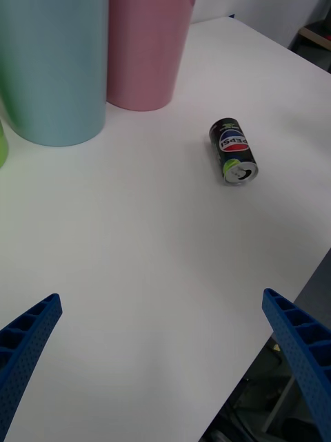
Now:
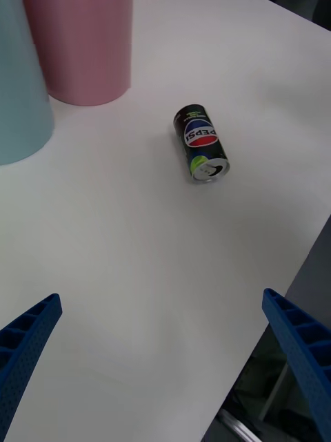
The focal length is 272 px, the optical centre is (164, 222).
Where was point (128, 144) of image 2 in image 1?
[167, 146]
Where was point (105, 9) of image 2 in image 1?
[168, 31]
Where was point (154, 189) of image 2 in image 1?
[188, 184]
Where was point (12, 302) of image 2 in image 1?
[59, 258]
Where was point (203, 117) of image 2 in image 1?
[236, 128]
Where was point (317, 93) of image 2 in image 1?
out of view
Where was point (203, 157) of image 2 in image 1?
[236, 159]
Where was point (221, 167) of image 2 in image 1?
[250, 171]
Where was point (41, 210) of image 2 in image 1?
[89, 188]
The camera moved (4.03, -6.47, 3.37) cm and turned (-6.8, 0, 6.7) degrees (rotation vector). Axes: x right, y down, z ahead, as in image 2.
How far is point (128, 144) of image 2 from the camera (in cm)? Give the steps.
In image 1: (167, 146)
Lens distortion: small
With the camera's turn undone = (167, 146) rotated by (6.8, 0, -6.7) degrees = (156, 110)
Disparity in y = 110 − 144 = -34 px
Pixels from centre = 110 − 222 = -112 px
Depth = (focal length × move down − pixels from centre × move ahead) ÷ disparity = (272 × (-6.47) − (-112) × 3.37) ÷ (-34) = (-1759.84 − (-377.44)) ÷ (-34) = -1382.4 ÷ (-34) = 40.7 cm
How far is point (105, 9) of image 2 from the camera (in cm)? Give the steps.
In image 1: (168, 31)
Lens distortion: small
With the camera's turn undone = (168, 31) rotated by (6.8, 0, -6.7) degrees = (142, -21)
Disparity in x = 142 − 105 = 37 px
Pixels from centre = 142 − 164 = -22 px
Depth = (focal length × move right − pixels from centre × move ahead) ÷ disparity = (272 × 4.03 − (-22) × 3.37) ÷ 37 = (1096.16 − (-74.14)) ÷ 37 = 1170.3 ÷ 37 = 31.6 cm
